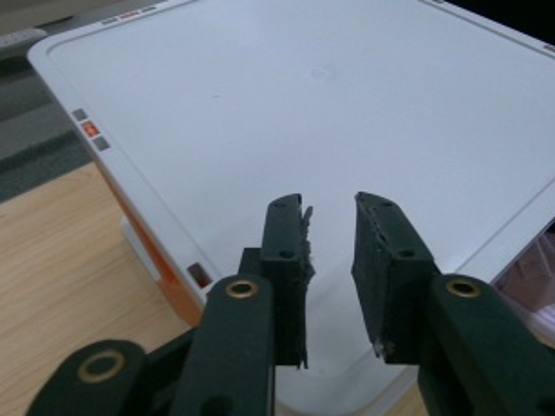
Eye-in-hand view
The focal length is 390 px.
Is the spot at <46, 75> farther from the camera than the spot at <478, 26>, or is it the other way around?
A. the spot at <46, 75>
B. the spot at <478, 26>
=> B.
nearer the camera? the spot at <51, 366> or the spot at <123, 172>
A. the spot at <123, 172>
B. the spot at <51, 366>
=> A.
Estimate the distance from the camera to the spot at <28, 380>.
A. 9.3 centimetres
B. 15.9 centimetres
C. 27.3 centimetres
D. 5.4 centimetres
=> C.
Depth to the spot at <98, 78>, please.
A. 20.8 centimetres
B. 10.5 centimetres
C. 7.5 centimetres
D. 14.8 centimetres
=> A.
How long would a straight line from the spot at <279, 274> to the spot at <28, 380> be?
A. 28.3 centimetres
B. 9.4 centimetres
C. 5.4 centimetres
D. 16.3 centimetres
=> A.
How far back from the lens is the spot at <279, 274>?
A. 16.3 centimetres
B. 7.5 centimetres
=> B.
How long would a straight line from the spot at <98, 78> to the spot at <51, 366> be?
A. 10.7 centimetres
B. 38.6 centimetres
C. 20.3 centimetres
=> C.
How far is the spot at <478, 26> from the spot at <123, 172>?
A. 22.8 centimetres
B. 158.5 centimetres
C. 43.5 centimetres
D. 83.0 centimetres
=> A.
